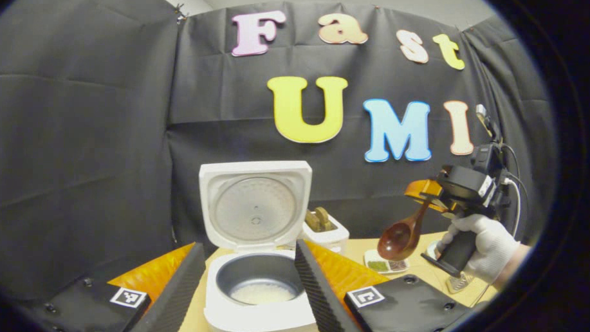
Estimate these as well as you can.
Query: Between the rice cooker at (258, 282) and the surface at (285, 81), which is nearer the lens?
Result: the rice cooker at (258, 282)
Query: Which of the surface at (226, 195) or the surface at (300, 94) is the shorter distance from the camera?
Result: the surface at (226, 195)
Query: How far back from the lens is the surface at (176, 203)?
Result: about 960 mm
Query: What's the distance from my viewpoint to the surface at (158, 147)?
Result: about 836 mm
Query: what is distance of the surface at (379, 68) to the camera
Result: about 886 mm
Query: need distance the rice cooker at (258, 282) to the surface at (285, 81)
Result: about 934 mm
